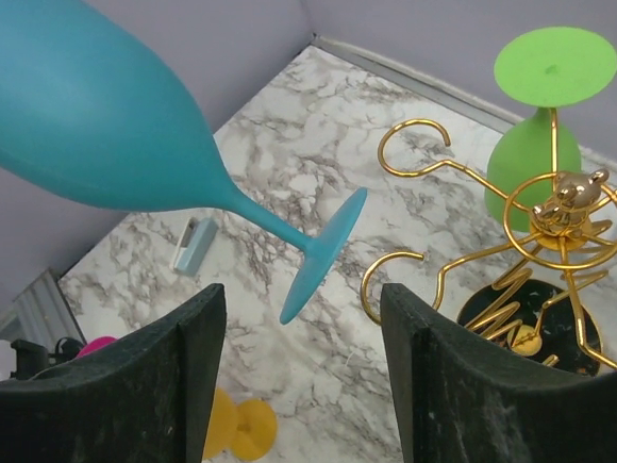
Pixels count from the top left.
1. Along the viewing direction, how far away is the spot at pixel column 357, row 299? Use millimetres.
583 mm
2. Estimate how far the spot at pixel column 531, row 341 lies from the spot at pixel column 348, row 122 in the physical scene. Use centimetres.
46.6 cm
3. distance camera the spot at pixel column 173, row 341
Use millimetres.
94 mm
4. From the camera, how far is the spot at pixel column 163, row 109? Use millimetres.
171 mm
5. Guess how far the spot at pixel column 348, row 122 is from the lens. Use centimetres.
75.0 cm
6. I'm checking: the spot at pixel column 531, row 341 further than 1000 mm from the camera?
No
